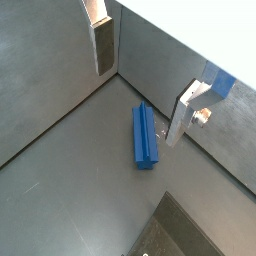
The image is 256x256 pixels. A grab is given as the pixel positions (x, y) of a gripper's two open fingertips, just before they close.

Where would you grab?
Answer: [[128, 139], [159, 138]]

